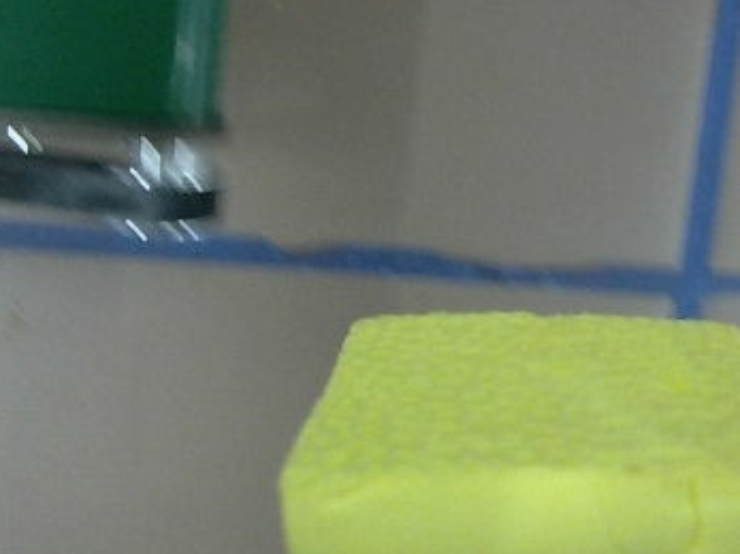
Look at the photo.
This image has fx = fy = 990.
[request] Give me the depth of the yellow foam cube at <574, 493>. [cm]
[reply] 10.3 cm
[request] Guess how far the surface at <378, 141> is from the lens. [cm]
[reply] 30.3 cm
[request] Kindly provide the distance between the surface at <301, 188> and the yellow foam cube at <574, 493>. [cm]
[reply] 21.6 cm
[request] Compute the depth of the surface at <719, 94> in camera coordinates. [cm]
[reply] 29.9 cm
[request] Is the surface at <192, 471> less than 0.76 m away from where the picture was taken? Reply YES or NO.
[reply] YES
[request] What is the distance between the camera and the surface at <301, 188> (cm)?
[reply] 30.9 cm
